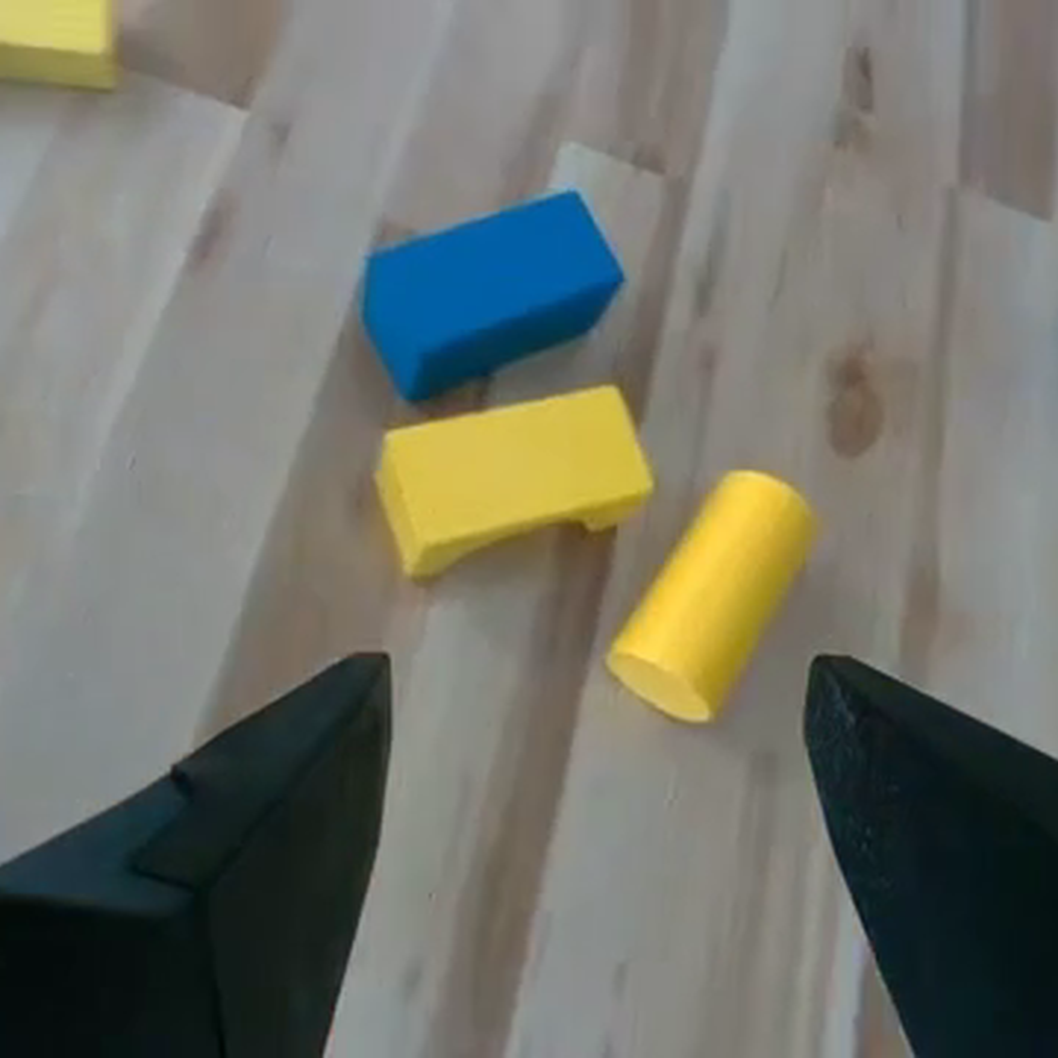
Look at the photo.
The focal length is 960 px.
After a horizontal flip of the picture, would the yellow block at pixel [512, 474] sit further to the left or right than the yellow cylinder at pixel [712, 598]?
Right.
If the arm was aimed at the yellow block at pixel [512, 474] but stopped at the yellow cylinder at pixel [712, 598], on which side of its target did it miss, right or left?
Right.
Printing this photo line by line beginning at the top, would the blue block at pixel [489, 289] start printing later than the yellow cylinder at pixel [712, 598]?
No.
